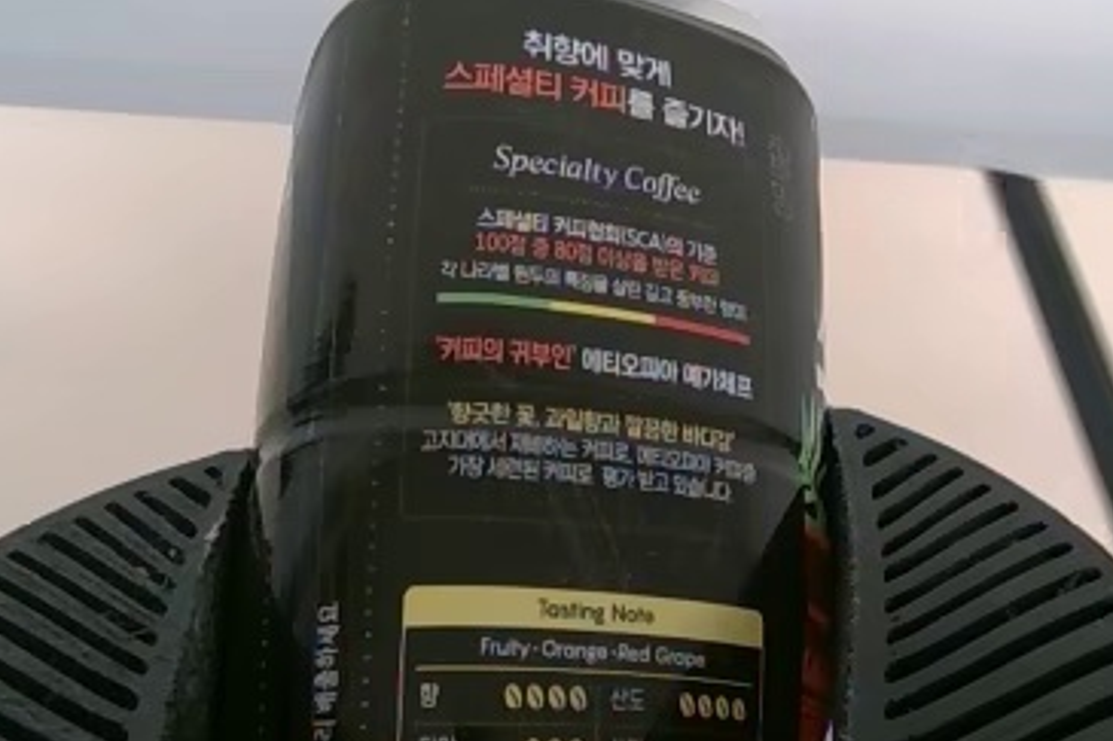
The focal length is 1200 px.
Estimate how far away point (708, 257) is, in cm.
10.9
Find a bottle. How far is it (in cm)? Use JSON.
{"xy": [526, 721], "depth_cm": 9.4}
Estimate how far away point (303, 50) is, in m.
0.381
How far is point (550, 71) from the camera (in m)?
0.108
